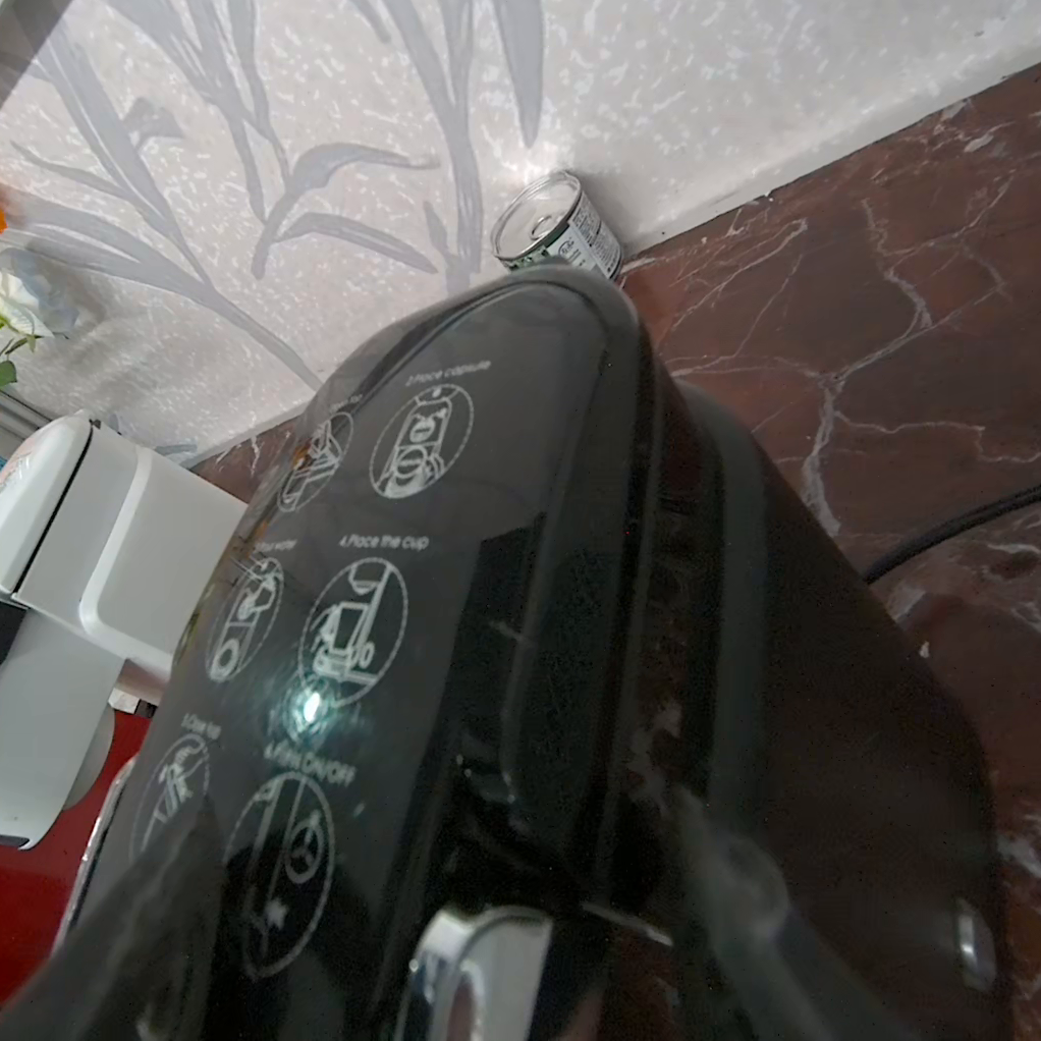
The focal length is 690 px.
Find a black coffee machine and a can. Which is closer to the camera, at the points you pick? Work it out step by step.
Black coffee machine: pixel (591, 478), depth ≈ 10.7 cm
Can: pixel (550, 223), depth ≈ 46.9 cm
Depths: 10.7 < 46.9
Closer to the camera: black coffee machine
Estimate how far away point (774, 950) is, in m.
0.065
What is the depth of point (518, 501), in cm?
10.9
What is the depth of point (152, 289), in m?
0.673
